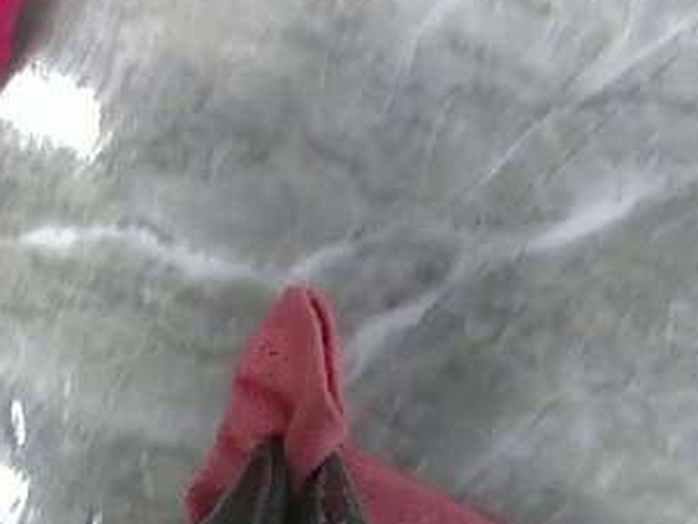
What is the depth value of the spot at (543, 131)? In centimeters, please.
Its depth is about 15.2 cm.

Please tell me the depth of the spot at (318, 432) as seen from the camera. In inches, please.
Its depth is about 5.3 in.

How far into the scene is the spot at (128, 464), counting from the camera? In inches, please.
About 5.8 in from the camera.

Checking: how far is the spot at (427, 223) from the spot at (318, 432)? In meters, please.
Best guess: 0.039 m.

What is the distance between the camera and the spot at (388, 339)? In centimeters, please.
15.2 cm or so.

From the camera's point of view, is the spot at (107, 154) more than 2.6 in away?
Yes

